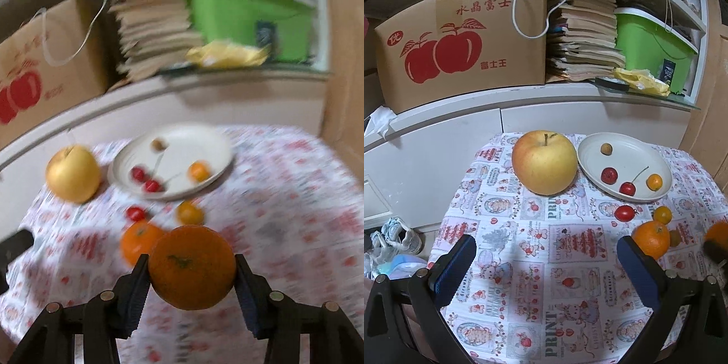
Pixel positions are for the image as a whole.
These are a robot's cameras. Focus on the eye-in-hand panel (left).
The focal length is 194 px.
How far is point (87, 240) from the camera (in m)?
0.224
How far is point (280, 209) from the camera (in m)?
0.217
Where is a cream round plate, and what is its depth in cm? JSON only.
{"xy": [192, 146], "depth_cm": 32.6}
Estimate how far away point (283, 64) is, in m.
0.415
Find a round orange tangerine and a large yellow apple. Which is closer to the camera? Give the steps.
Round orange tangerine: at (192, 267), depth: about 9.3 cm
Large yellow apple: at (73, 173), depth: about 22.9 cm
Comparison: 9.3 < 22.9
Closer to the camera: round orange tangerine
